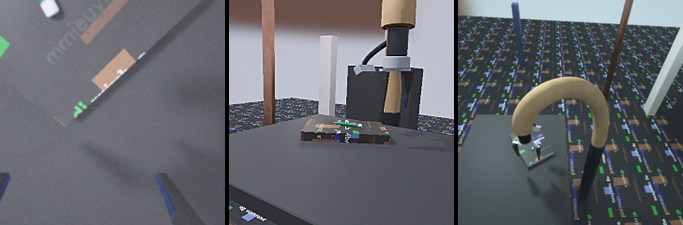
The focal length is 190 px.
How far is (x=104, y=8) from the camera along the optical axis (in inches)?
5.12

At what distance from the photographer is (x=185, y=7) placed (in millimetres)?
141

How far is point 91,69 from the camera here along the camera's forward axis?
15.0 centimetres

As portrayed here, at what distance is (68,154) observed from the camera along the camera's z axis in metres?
0.221

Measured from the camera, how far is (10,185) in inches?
9.08

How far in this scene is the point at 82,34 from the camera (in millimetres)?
135

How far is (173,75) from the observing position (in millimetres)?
193

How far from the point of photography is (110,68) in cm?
15.2
